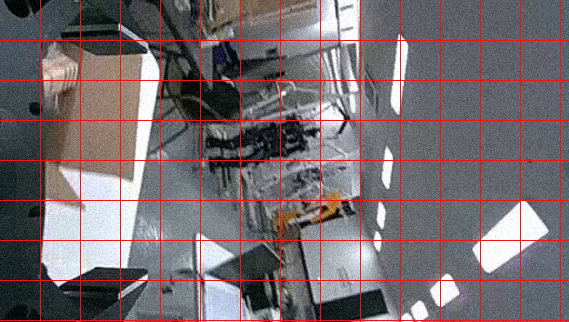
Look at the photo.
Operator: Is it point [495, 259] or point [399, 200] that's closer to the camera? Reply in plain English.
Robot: Going with point [495, 259].
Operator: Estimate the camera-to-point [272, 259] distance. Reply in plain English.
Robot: It's roughly 1.16 metres from the lens.
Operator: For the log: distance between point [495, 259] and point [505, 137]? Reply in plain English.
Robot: 1.30 metres
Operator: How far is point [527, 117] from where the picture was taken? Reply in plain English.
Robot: 2.02 metres, roughly.
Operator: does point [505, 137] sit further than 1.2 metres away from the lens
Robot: yep
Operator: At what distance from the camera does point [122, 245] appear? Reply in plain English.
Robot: 0.51 metres from the camera.
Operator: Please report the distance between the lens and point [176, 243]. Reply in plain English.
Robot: About 2.40 metres from the camera.
